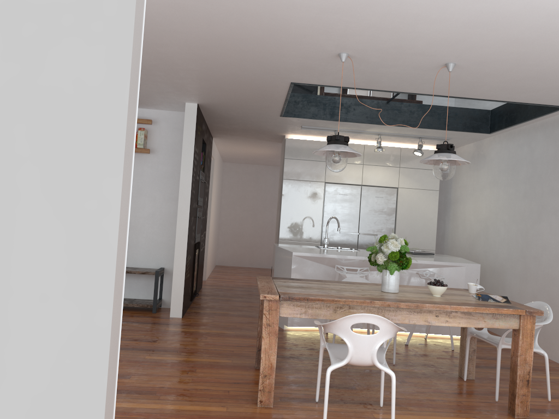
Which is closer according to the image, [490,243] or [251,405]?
[251,405]

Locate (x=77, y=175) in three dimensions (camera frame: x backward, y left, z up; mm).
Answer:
(-1231, 513, 87)

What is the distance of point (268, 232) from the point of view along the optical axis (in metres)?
11.8

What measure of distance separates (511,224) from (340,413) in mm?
3740

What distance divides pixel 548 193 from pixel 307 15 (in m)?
3.53

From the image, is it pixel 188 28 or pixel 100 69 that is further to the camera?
pixel 188 28

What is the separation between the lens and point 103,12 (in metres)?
1.24

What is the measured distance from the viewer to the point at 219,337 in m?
4.82

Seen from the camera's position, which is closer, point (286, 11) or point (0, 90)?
point (0, 90)

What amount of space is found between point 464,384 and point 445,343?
1403 mm

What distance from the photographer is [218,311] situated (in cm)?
612

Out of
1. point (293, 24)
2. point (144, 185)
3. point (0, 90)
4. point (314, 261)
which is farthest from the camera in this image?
point (144, 185)

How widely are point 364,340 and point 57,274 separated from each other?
2.05m

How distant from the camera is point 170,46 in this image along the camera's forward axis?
3760 mm

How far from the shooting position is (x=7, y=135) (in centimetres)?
122

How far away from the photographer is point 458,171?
7.34 meters

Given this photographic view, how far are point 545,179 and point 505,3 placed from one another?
3069mm

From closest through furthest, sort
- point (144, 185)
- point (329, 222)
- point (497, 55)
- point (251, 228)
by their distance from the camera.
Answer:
point (497, 55), point (144, 185), point (329, 222), point (251, 228)

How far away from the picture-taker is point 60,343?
1222mm

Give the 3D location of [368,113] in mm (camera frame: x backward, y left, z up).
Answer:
(-6097, -1124, 1207)

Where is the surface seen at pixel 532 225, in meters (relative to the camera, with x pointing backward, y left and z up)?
(-5.35, -2.80, -0.17)

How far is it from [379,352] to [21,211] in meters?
2.51

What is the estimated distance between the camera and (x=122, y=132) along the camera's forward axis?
4.07 ft
